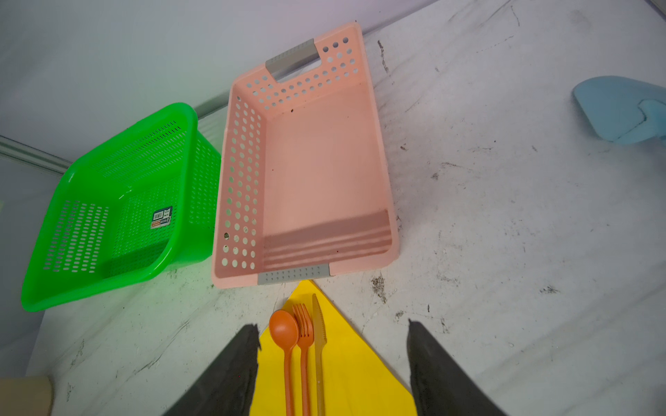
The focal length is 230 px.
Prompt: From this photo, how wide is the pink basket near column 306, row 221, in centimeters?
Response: 22.0 centimeters

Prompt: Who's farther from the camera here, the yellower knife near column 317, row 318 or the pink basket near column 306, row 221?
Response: the pink basket

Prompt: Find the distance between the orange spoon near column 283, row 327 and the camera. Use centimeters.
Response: 27.7 centimeters

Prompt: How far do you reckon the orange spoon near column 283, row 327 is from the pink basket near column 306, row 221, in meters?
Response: 0.127 meters

